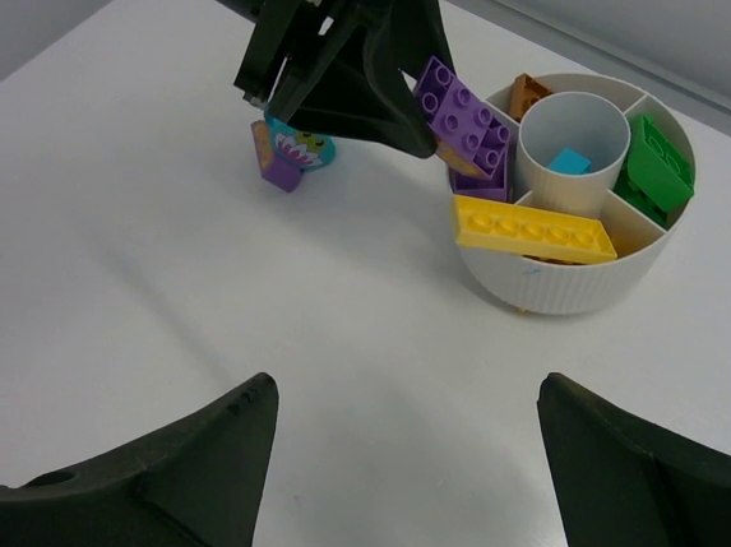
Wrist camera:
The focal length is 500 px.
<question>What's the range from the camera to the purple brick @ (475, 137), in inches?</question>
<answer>About 10.4in.</answer>
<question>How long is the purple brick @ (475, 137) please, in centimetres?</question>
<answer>About 6.0cm.</answer>
